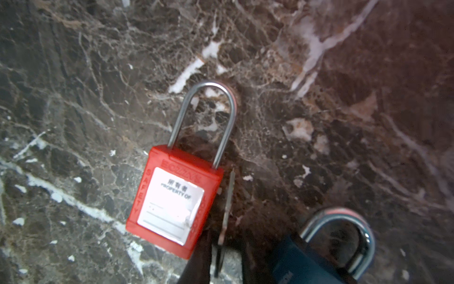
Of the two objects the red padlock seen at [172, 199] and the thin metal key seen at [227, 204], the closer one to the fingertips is the thin metal key.
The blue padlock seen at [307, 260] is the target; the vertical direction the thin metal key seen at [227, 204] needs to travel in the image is down.
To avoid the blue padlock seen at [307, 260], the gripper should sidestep left.
